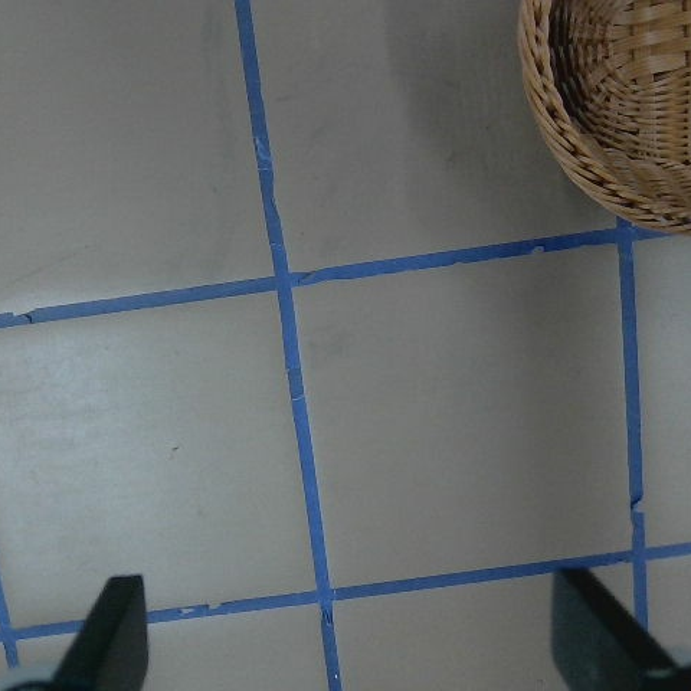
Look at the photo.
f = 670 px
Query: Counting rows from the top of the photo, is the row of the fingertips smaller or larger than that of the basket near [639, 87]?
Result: larger
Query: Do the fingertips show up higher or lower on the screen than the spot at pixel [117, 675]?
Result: higher
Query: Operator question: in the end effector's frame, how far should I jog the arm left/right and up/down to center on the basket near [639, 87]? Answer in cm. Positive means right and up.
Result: (20.7, 19.2)
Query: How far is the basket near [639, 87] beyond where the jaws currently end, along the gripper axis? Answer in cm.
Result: 28.9
